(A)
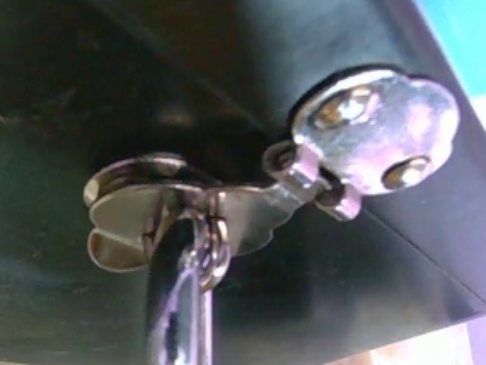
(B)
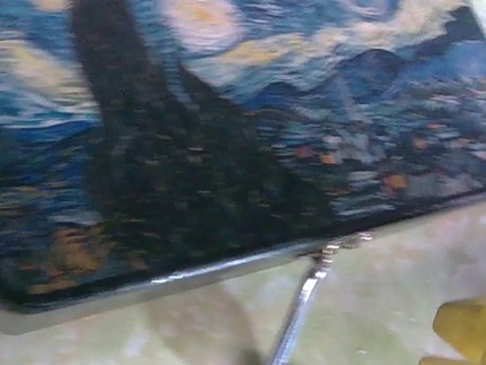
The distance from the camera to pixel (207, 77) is 18.0cm.
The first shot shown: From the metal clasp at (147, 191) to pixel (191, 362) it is 1.6cm.
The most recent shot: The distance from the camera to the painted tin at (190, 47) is 18.1cm.
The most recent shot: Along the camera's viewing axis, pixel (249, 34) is 19.5cm out.
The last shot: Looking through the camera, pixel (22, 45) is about 15.3cm away.
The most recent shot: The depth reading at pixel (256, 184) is 17.3cm.
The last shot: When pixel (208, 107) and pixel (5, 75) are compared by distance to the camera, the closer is pixel (5, 75).
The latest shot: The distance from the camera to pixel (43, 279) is 13.3cm.
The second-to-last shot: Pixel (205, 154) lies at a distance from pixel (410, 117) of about 1.8cm.
